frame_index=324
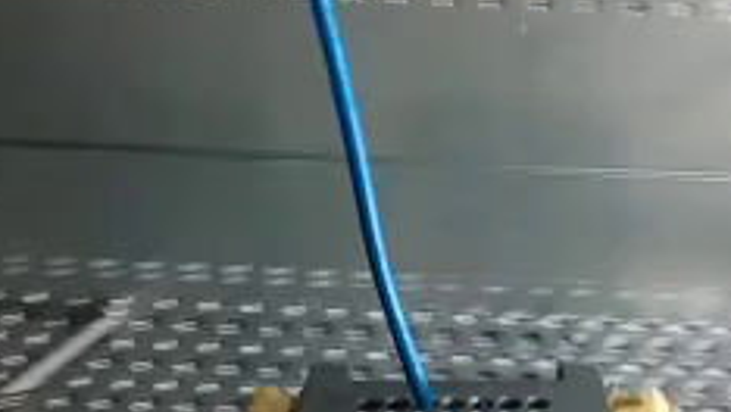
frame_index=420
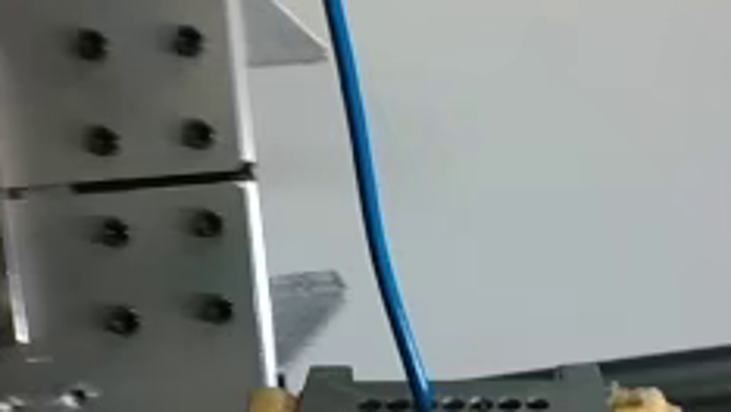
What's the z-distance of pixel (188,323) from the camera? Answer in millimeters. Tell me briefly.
Roughly 321 mm from the viewpoint.
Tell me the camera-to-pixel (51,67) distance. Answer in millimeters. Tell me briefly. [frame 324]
Pixel (51,67) sits about 418 mm away.
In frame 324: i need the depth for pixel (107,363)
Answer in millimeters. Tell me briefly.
Roughly 439 mm from the viewpoint.
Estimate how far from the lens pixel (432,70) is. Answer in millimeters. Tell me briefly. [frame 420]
About 358 mm from the camera.
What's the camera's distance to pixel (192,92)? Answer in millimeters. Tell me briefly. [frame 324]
Roughly 414 mm from the viewpoint.
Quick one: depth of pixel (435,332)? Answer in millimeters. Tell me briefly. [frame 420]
Its depth is about 371 mm.
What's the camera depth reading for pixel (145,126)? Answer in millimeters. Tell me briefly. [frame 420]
317 mm, roughly.
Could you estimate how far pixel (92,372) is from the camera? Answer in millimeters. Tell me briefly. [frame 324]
Depth: 440 mm.
